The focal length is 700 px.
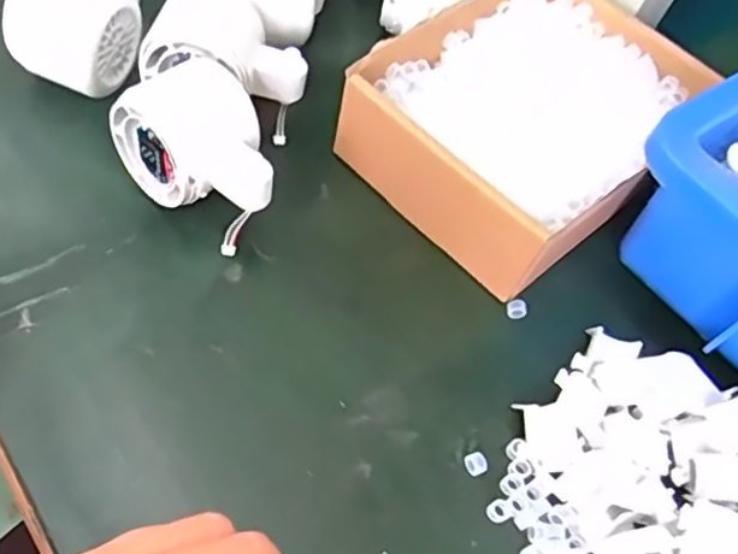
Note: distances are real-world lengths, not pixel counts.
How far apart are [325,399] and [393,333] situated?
0.167 ft

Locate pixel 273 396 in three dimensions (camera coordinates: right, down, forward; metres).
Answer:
(-0.043, 0.054, 0.306)

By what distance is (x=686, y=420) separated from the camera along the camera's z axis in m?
0.33

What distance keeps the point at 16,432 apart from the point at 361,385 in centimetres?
15.0

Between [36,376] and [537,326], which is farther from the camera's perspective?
[537,326]

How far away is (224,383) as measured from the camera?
0.30 meters

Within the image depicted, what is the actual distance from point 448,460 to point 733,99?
0.21 meters

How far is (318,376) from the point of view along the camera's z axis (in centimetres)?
31.7

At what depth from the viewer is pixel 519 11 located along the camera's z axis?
0.43m

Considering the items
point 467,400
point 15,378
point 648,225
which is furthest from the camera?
point 648,225

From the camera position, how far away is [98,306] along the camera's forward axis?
31.1cm

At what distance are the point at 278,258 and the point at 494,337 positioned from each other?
113 mm

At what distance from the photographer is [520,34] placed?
1.404 feet

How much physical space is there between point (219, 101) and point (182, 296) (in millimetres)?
93

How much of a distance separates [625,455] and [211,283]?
20.2cm

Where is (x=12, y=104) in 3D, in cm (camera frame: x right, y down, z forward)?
(-19.7, -9.6, 37.4)

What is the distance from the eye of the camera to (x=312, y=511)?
27.8 centimetres

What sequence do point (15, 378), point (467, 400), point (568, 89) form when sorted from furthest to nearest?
point (568, 89) > point (467, 400) > point (15, 378)

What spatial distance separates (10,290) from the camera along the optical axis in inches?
12.01

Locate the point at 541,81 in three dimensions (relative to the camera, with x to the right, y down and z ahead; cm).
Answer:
(9.5, -10.9, 42.3)

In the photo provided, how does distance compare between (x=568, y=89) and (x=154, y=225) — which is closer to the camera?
(x=154, y=225)

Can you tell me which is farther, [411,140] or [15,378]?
[411,140]

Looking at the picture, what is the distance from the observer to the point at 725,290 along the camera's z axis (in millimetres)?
335
